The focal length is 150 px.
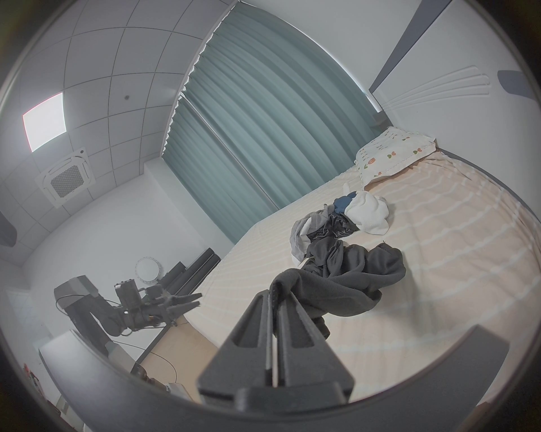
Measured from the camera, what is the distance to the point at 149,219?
255.7 centimetres

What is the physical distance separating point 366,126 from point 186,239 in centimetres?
361.8

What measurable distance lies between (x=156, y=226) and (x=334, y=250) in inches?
133.67

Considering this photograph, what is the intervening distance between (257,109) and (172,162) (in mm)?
2354

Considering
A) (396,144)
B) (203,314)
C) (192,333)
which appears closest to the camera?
(396,144)

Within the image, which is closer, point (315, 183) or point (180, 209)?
point (315, 183)

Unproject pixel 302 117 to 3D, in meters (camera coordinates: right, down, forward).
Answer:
(0.360, -1.078, 1.392)

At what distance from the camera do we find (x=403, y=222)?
353 mm

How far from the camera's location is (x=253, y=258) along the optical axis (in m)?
1.012

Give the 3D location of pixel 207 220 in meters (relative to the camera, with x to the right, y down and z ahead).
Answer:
(-1.370, 0.102, 3.080)

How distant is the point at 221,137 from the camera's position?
194.1 centimetres

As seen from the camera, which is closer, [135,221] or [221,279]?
[221,279]

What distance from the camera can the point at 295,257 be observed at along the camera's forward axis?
2.100 ft

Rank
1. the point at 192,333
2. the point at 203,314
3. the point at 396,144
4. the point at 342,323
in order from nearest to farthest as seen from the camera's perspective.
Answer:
the point at 342,323 < the point at 396,144 < the point at 203,314 < the point at 192,333

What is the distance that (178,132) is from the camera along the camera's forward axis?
7.264 ft

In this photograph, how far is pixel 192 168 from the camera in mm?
2560

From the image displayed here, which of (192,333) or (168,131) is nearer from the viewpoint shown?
(192,333)

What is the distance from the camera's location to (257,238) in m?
1.404

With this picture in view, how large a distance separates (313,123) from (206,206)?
2563mm

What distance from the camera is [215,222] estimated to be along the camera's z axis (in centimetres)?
316.4

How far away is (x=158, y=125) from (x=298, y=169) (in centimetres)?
264.5

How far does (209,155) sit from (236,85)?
1.165 m

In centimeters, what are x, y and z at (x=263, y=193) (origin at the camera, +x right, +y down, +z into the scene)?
(-8.9, -34.3, 216.4)
